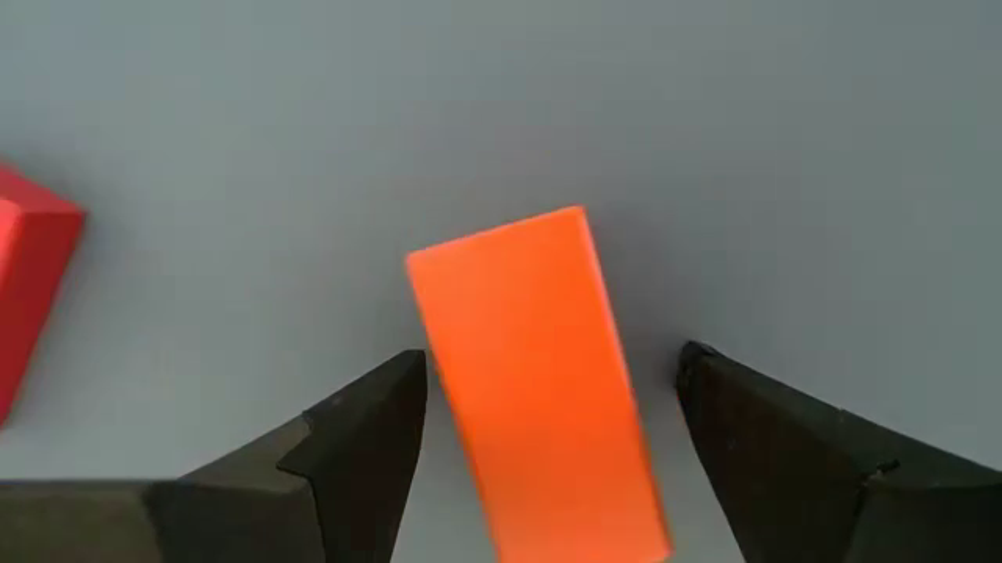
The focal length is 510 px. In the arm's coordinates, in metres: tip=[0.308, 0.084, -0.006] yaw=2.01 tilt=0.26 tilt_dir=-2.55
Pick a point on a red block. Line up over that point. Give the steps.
Red block: at (39, 218)
Going straight down, the gripper lands at: (551, 375)
Error right in the picture ≈ -0.103 m
Error up in the picture ≈ 0.034 m
Picture right, in the arm's axes = (cos(yaw), sin(yaw)) = (cos(2.01), sin(2.01)) = (-0.425, 0.905)
Picture up, in the arm's axes = (-sin(yaw), cos(yaw)) = (-0.905, -0.425)
Move = error right · picture right + error up · picture up = -0.103 · (-0.425, 0.905) + 0.034 · (-0.905, -0.425) = (0.013, -0.108) m
New position = tip + move = (0.308, 0.084) + (0.013, -0.108) = (0.321, -0.024) m
Length of the move = √(0.013² + (-0.108)²) = 0.109 m
Lined up before the move (within 0.02 m)? 0.109 ≥ 0.02, so no
